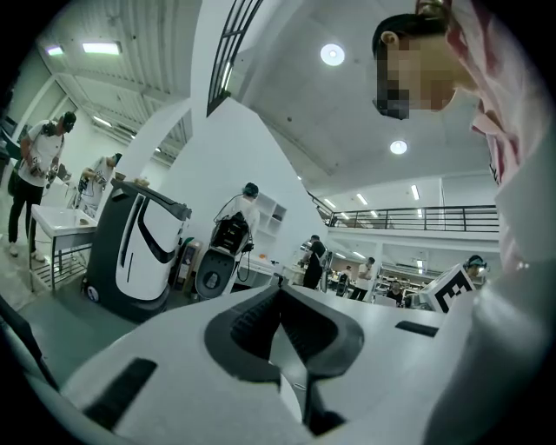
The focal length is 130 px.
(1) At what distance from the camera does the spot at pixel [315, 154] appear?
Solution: Somewhere near 18.8 feet.
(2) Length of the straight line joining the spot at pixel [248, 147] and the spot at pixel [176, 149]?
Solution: Just about 7.0 feet.
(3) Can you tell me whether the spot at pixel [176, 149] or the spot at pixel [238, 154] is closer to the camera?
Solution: The spot at pixel [238, 154], I think.
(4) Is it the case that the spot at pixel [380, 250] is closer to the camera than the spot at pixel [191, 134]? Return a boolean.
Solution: False
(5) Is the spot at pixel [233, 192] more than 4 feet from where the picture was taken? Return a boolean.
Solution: True
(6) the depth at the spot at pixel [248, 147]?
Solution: Around 7.8 feet.
